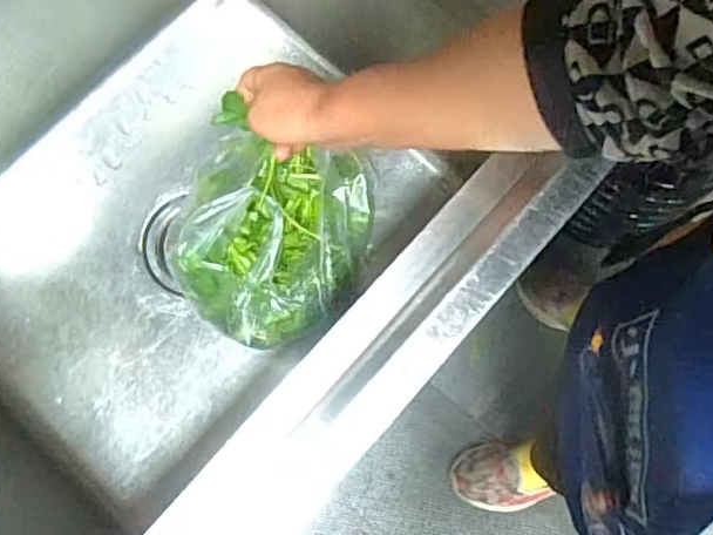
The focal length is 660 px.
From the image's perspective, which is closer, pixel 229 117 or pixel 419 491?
pixel 229 117

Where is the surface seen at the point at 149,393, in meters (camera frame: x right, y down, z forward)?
(-0.210, 0.128, 0.666)

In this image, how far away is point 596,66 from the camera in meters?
0.333

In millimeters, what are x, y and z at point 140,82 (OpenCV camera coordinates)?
(-238, -203, 724)

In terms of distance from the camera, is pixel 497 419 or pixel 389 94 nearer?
pixel 389 94

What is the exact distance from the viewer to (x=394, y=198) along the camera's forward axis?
70.9 centimetres

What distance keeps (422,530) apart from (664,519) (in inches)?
35.16

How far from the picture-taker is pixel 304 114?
1.523 ft

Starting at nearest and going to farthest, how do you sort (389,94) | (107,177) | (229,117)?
(389,94) < (229,117) < (107,177)

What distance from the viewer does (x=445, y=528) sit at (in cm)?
115.9

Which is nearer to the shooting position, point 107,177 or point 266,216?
point 266,216

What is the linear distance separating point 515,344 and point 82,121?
31.69 inches

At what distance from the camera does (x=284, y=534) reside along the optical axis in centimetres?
112.8

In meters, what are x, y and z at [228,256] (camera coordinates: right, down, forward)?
(-0.121, -0.011, 0.624)

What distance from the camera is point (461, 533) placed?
3.786 ft

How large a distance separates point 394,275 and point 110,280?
1.237 ft

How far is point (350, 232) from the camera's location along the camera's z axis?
622 millimetres

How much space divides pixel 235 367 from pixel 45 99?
0.342 m

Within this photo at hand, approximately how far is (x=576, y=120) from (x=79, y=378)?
1.754 ft

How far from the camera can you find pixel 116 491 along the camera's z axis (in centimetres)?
62.6

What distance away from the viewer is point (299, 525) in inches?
45.01

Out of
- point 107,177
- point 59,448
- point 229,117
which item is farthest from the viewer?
point 107,177

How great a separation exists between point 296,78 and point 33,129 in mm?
370
